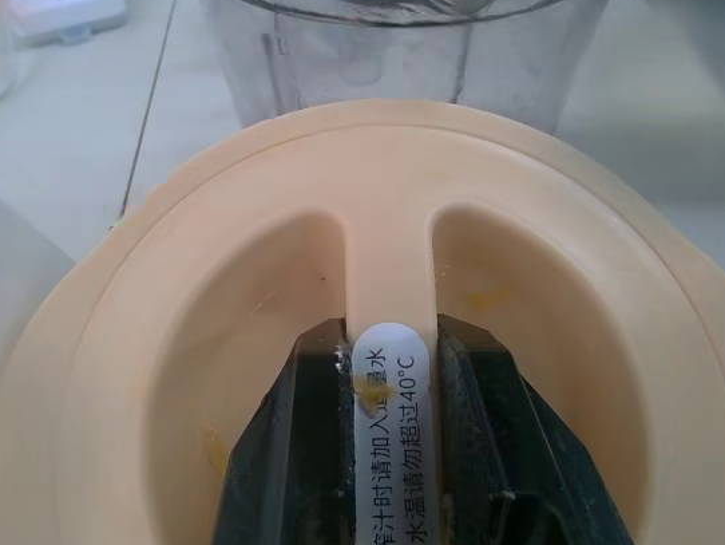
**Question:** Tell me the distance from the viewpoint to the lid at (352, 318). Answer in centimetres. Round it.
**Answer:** Estimated at 9 cm.

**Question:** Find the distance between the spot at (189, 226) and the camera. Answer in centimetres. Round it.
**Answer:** Depth: 10 cm.

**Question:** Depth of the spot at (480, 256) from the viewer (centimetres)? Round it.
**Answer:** 11 cm or so.

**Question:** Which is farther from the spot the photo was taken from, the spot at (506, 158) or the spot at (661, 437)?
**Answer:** The spot at (506, 158) is the farther one.

